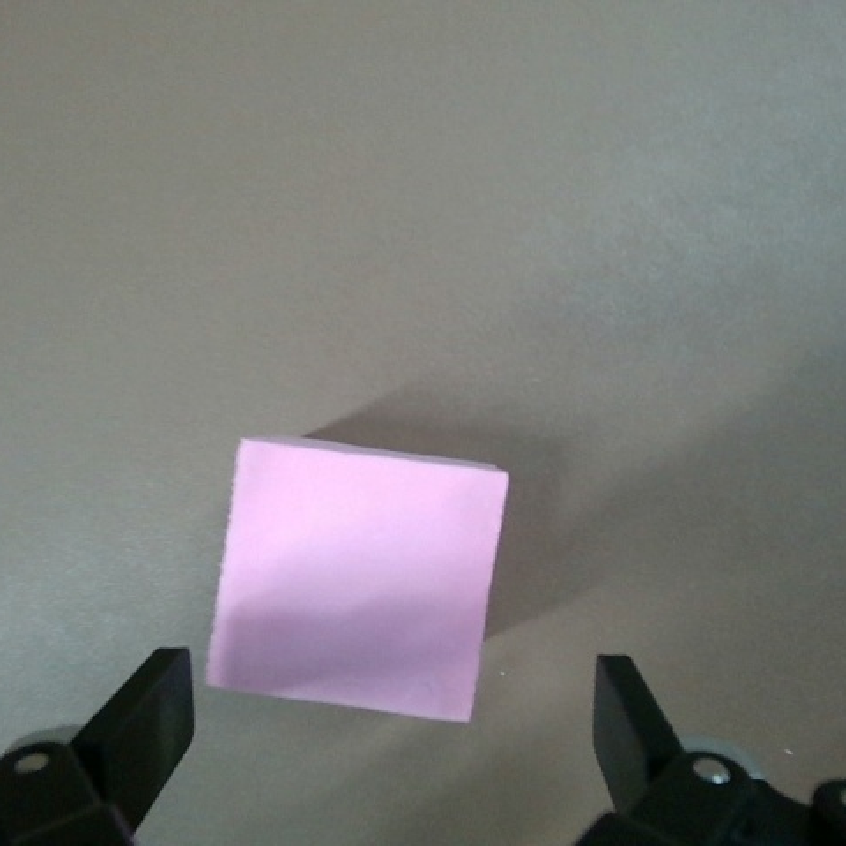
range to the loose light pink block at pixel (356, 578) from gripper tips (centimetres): 3.0
